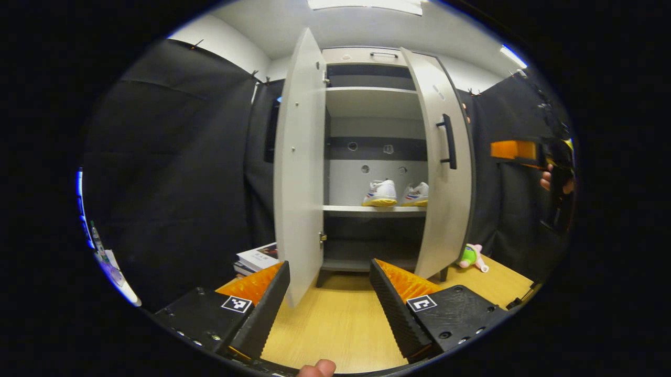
3D dist the spot at pixel column 210, row 211 to the spot at pixel column 307, row 239 (cm): 62.6
range to the spot at pixel column 311, row 135 (cm): 35.5
spatial distance the spot at pixel column 471, row 201 to the spot at pixel column 311, row 135 (cm): 48.9
farther object (the spot at pixel column 471, row 201 | the spot at pixel column 278, row 277): spot at pixel column 471, row 201
the spot at pixel column 286, row 164 depth (cm): 23.9
